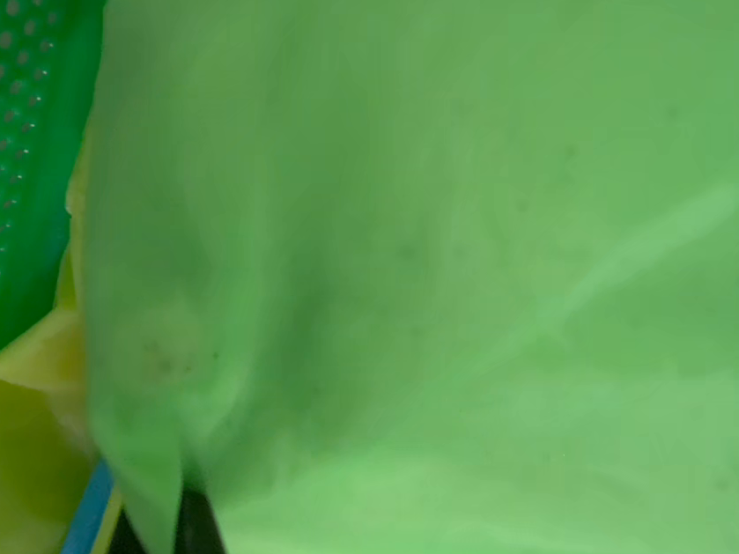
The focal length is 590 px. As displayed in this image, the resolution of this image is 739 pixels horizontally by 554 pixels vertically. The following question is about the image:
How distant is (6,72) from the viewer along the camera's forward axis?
0.10 m

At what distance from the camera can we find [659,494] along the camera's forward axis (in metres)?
0.12

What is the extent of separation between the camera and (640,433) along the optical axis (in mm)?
113

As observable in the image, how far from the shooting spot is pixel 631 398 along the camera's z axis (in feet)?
0.36

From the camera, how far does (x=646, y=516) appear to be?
12.0 centimetres

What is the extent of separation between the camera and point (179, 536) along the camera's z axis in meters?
0.08
